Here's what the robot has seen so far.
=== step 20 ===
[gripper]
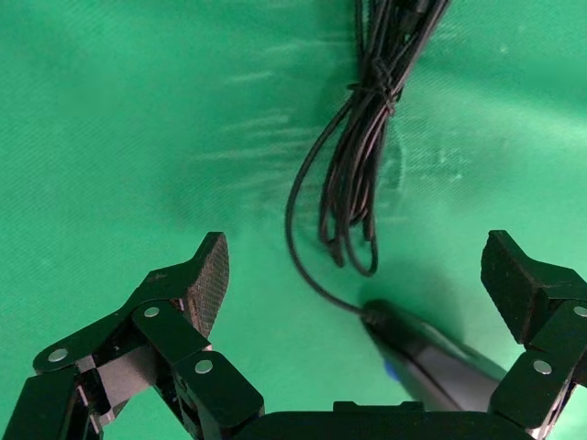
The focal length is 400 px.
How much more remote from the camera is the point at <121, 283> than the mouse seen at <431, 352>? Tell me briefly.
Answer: Looks like 23 millimeters.
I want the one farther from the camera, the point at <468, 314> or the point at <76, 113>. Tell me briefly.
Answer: I'd go with the point at <468, 314>.
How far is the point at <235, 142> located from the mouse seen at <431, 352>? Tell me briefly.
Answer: About 105 millimeters apart.
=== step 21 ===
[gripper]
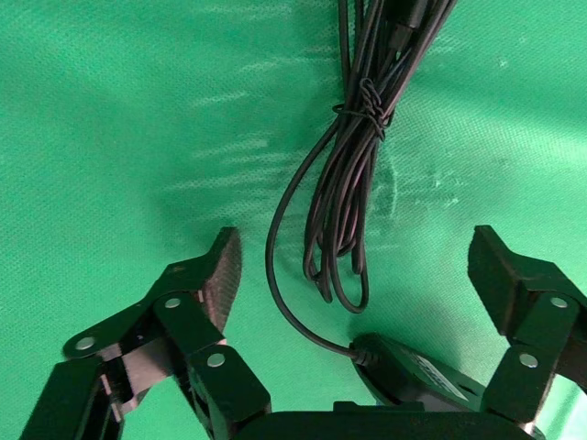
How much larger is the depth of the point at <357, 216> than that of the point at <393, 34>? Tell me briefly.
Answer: About 24 millimeters.
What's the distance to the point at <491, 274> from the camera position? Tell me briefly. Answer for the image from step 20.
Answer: Roughly 134 millimeters.
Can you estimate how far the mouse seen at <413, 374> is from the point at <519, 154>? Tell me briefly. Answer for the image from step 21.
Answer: roughly 93 millimeters
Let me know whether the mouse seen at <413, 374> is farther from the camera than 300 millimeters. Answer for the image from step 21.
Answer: No.
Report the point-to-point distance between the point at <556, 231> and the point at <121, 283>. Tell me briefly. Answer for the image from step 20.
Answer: They're about 195 millimeters apart.
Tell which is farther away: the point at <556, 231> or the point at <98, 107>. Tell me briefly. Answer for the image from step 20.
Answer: The point at <556, 231> is deeper.
